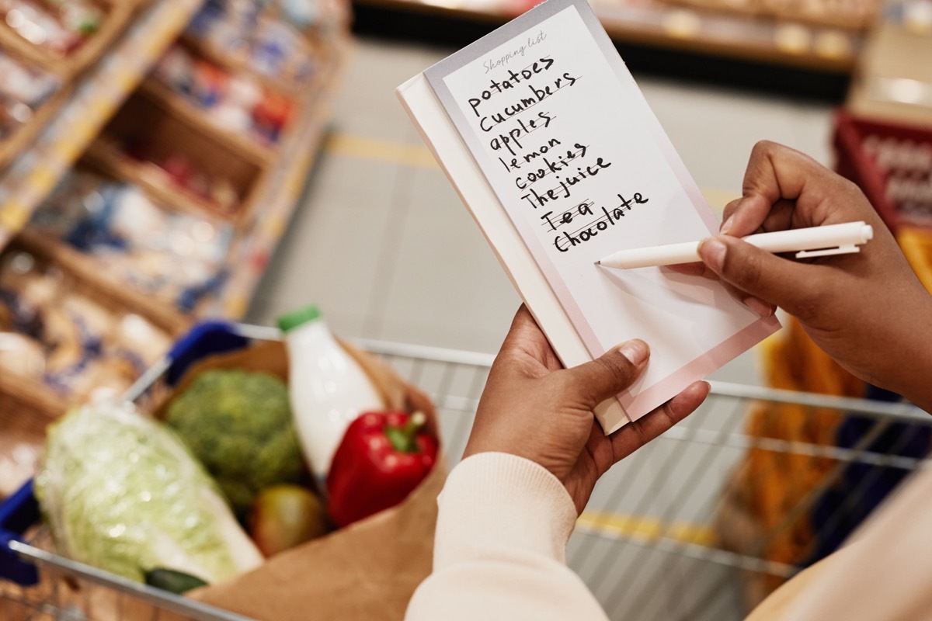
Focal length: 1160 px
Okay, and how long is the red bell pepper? End to end, the red bell pepper spans about 0.112 m.
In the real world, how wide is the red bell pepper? From the image, the width of the red bell pepper is estimated at 0.071 m.
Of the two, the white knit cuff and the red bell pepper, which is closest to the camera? Between the red bell pepper and the white knit cuff, the nearer to the camera turns out to be the white knit cuff.
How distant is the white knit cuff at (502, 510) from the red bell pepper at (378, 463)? The Euclidean distance from the red bell pepper at (378, 463) to the white knit cuff at (502, 510) measures 0.263 m.
